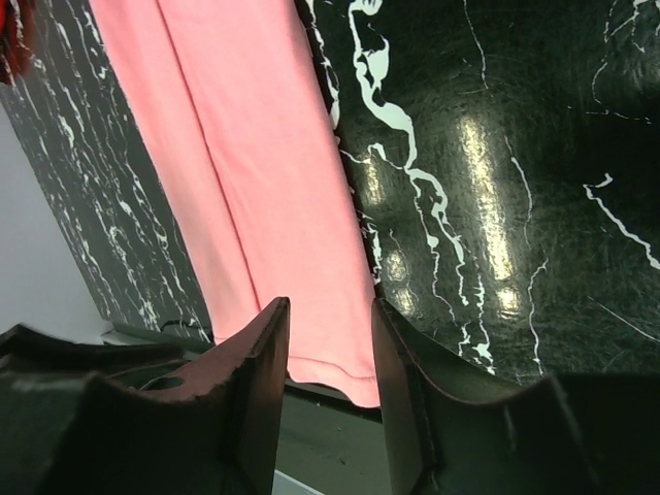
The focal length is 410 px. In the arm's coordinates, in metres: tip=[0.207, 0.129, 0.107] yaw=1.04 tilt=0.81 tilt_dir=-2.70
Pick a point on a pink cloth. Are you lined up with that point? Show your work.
Pink cloth: pixel (217, 76)
Where the gripper would land if lowered straight down: (449, 228)
Error right in the image ≈ -0.178 m
Error up in the image ≈ 0.072 m
Image right, in the arm's axes = (cos(yaw), sin(yaw)) = (cos(1.04), sin(1.04)) = (0.506, 0.862)
Image up, in the arm's axes = (-sin(yaw), cos(yaw)) = (-0.862, 0.506)
Move = error right × image right + error up × image up = -0.178 × (0.506, 0.862) + 0.072 × (-0.862, 0.506) = (-0.152, -0.117) m
New position = tip + move = (0.207, 0.129) + (-0.152, -0.117) = (0.055, 0.012) m
Distance to move = √((-0.152)² + (-0.117)²) = 0.192 m
Lined up (within 0.02 m)? 0.192 ≥ 0.02, so no
